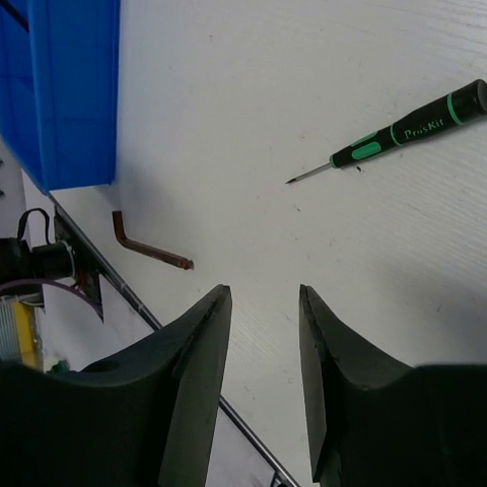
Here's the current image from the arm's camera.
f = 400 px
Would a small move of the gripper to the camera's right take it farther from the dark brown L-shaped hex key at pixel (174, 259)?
yes
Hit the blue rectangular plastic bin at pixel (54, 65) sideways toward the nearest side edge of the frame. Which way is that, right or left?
left
